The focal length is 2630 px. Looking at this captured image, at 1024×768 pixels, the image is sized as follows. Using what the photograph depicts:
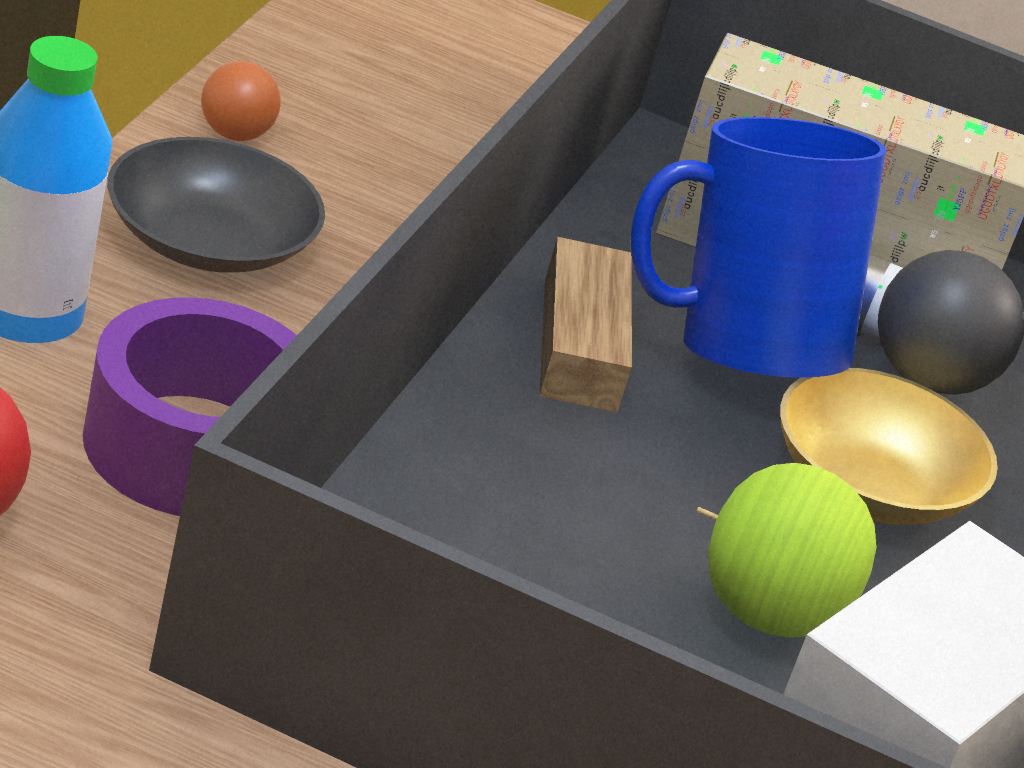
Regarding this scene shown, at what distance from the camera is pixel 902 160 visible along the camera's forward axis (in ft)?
4.524

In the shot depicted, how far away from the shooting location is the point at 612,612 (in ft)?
3.858

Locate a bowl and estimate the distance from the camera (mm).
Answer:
[889,443], 1322 mm

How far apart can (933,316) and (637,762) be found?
0.376 meters

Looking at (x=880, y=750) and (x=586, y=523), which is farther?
(x=586, y=523)

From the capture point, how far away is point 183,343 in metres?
1.216

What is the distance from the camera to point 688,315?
52.19 inches

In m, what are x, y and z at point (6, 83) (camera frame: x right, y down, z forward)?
(-0.508, -0.302, 2.642)

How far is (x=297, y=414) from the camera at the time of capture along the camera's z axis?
1.109 meters

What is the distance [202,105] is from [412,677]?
1.582 ft

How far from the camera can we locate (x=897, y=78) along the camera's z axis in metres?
1.483

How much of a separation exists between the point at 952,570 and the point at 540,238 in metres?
0.384

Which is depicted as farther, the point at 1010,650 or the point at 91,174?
the point at 91,174

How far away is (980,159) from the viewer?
54.33 inches

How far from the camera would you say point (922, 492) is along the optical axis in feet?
4.258

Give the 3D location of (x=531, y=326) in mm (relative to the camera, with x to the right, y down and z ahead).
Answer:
(10, -29, 1343)

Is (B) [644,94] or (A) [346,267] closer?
(A) [346,267]

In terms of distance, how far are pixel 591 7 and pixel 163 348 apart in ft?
8.143

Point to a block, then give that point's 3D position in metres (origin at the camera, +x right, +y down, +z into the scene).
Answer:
(587,325), at (0.037, -0.029, 1.304)
